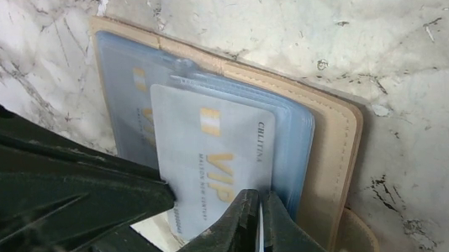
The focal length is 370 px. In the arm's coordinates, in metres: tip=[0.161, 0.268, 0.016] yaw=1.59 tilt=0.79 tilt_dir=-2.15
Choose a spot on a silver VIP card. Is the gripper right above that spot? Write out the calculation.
Silver VIP card: pixel (213, 131)
Where the gripper would land: (274, 189)
Gap right in the image: about -0.021 m
Gap up in the image: about 0.025 m
Image right, in the arm's axes = (cos(yaw), sin(yaw)) = (cos(1.59), sin(1.59)) = (-0.019, 1.000)
Image up, in the arm's axes = (-sin(yaw), cos(yaw)) = (-1.000, -0.019)
Move = gap right * image right + gap up * image up = -0.021 * (-0.019, 1.000) + 0.025 * (-1.000, -0.019) = (-0.025, -0.021) m
Target = tip + move = (0.161, 0.268) + (-0.025, -0.021) = (0.136, 0.247) m
Distance to move = sqrt((-0.025)^2 + (-0.021)^2) = 0.033 m
Lined up (within 0.02 m)? 0.033 >= 0.02, so no
